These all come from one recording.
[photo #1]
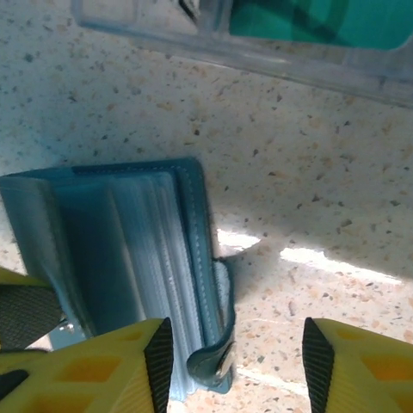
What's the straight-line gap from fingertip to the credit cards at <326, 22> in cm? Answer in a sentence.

Measured at the fingertips, my distance to the credit cards at <326, 22> is 8.7 centimetres.

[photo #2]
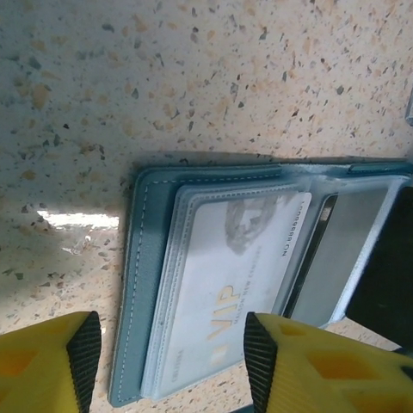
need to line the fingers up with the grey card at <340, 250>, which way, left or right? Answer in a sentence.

In the photo, the grey card at <340, 250> is found to the right of the gripper.

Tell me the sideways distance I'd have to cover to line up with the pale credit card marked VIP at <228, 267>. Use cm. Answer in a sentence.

The left/right gap between the gripper fingers and the pale credit card marked VIP at <228, 267> measures 2.0 centimetres to the right.

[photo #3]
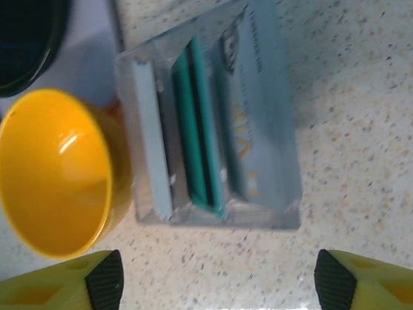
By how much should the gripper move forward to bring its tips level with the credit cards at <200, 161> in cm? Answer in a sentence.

To be level with the credit cards at <200, 161>, the gripper must still advance 6.9 centimetres.

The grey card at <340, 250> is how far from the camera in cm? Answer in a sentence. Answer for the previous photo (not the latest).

The estimated depth of the grey card at <340, 250> from the camera is 16.0 centimetres.

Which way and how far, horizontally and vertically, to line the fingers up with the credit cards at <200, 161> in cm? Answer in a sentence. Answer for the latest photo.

Before approaching the credit cards at <200, 161>, the arm must first move 1.0 centimetres to the left and 0.2 centimetres up.

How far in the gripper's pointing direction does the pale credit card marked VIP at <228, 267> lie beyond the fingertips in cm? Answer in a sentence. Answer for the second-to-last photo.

Along where the gripper points, the separation between its tips and the pale credit card marked VIP at <228, 267> is 3.1 centimetres.

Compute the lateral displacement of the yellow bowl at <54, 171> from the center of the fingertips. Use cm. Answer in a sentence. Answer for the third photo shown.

Measured left/right from the fingertips, the yellow bowl at <54, 171> sits 12.8 centimetres to the left.

